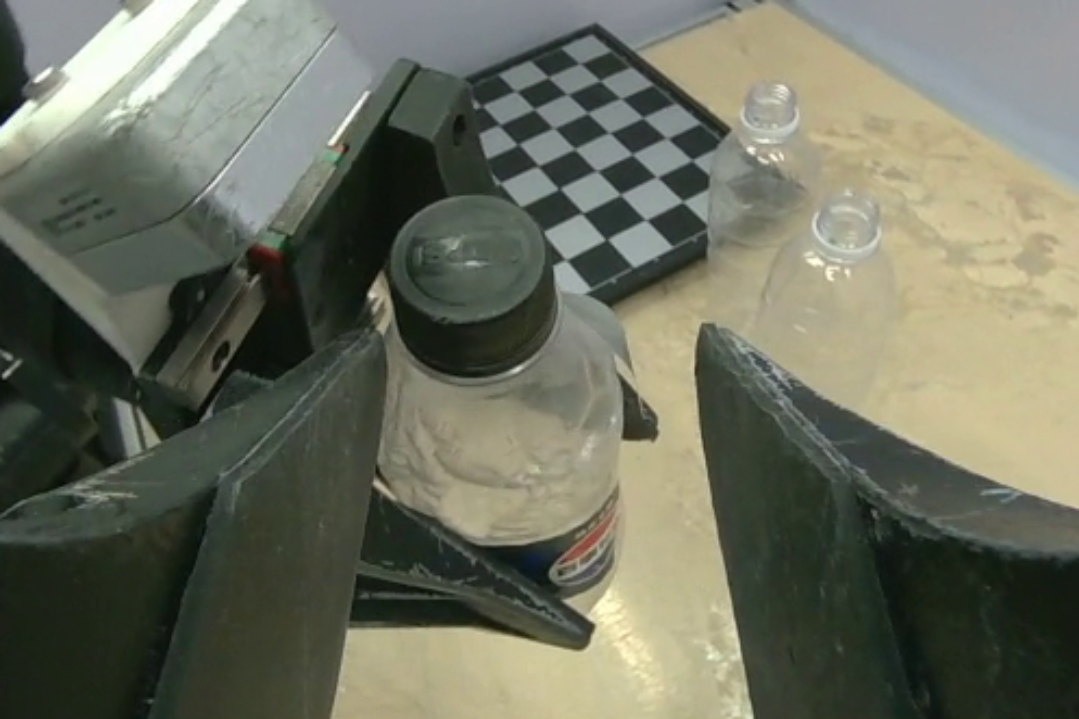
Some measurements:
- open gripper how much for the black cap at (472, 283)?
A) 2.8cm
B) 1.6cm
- A) 2.8cm
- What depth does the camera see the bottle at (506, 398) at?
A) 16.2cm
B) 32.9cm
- A) 16.2cm
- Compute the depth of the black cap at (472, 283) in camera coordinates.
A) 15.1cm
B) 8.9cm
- A) 15.1cm
